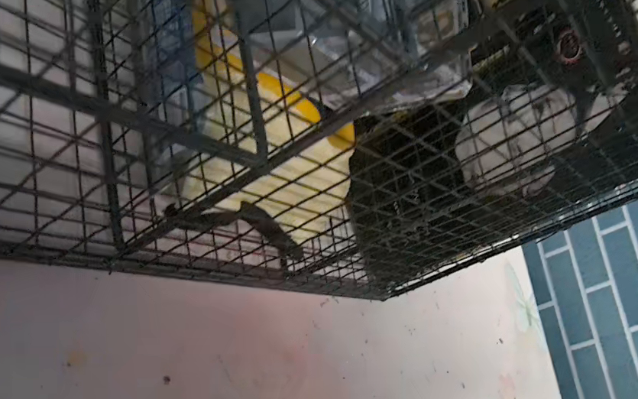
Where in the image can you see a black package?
(564, 21)

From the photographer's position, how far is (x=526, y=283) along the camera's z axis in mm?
581

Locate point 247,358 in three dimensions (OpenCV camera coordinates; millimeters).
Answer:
(-32, 72, 257)

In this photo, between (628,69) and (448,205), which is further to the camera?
(448,205)

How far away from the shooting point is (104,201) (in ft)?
0.79

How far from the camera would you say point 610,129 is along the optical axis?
9.48 inches

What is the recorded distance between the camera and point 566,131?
0.25 metres

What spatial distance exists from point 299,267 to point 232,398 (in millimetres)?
79

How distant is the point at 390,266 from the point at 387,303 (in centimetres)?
4.6

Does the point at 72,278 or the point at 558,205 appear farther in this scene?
the point at 558,205

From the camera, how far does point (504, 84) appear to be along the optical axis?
26.9cm

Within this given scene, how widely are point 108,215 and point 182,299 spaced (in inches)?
1.66

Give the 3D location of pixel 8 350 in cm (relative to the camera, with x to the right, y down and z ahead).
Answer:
(-9.7, 4.8, 19.6)

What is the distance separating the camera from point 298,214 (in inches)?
9.81

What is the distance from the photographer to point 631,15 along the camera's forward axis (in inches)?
8.81

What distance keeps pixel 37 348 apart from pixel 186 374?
0.05 metres

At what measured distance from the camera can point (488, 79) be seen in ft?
0.88
